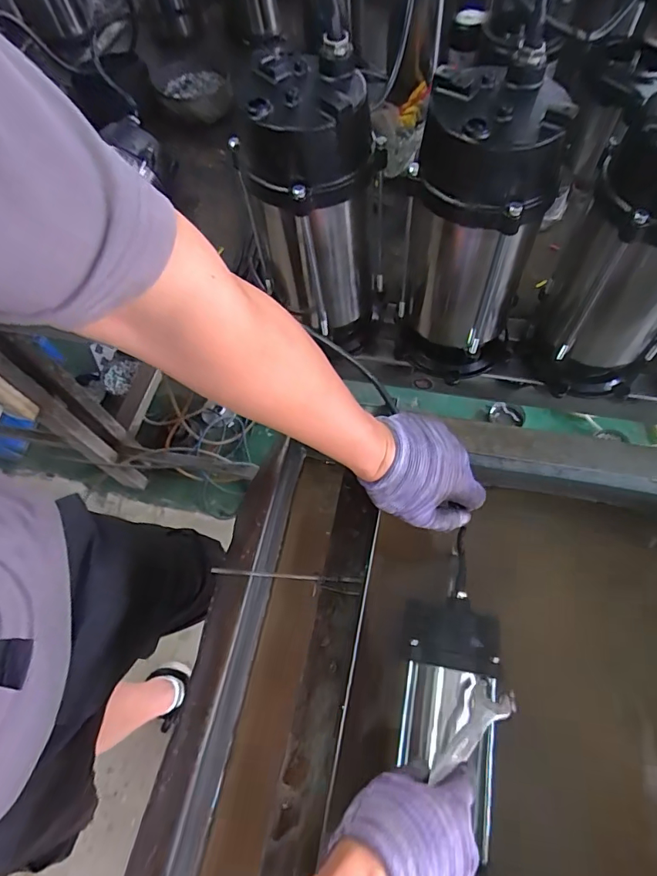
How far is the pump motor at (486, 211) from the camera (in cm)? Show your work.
Edge pixels: (525, 46), (459, 376)
Actual span ≈ 34.4 cm
Span in the image = √((525 - 459)² + (376 - 46)²) = 337 px
Focal length ≈ 470 px
Distance from the camera = focal length × actual span / span in the image = 470 × 34.4 / 337 = 48.0 cm
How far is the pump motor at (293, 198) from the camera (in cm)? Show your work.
Edge pixels: (287, 49), (326, 334)
Actual span ≈ 30.3 cm
Span in the image = √((326 - 287)² + (334 - 49)²) = 288 px
Distance from the camera = focal length × actual span / span in the image = 470 × 30.3 / 288 = 49.4 cm
